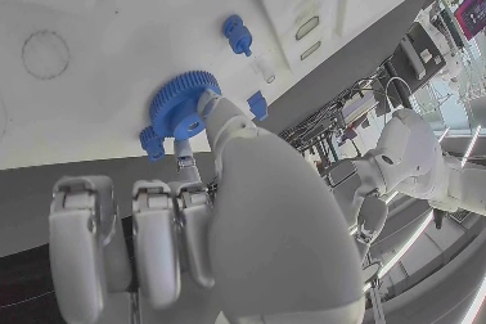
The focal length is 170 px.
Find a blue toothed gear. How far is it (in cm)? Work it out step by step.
Position in the image: (172, 111)
Edges: (166, 137), (198, 71)
Span in the image = sqrt((198 - 166)^2 + (137 - 71)^2) = 73 px
Actual span: about 5.1 cm
Depth = focal length * actual span / span in the image = 170 * 5.1 / 73 = 11.9 cm
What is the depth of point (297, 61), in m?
0.16
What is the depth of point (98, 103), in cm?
8.8
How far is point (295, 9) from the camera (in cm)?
9.5
